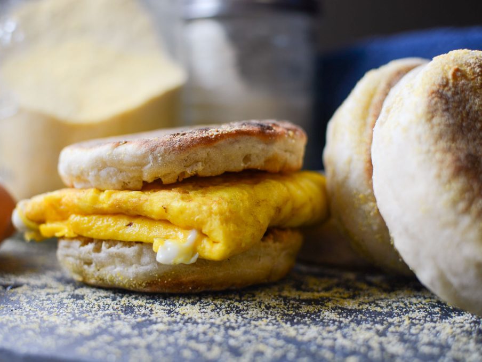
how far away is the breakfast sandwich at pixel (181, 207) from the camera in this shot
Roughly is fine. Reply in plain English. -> It's 282 mm away.
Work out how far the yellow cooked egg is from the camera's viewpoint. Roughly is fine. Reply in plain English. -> 282 mm or so.
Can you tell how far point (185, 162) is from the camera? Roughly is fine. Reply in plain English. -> 289 mm or so.
